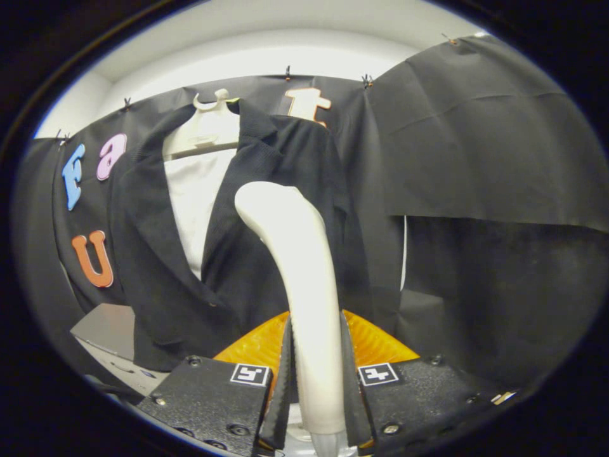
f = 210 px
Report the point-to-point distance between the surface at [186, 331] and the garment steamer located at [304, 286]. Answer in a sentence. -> The distance separating the surface at [186, 331] and the garment steamer located at [304, 286] is roughly 8.3 in.
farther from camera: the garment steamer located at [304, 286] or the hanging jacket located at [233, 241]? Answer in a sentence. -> Depth comparison of the garment steamer located at [304, 286] and the hanging jacket located at [233, 241]: the farther is the hanging jacket.
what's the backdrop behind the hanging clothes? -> It's black sheeting clipped up along the top, with a pale wall or ceiling showing above it.
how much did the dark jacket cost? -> The photo can't tell us that, since no price is visible.
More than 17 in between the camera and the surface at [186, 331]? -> No
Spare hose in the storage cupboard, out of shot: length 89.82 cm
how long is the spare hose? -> 89.82 cm
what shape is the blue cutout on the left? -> a letter F
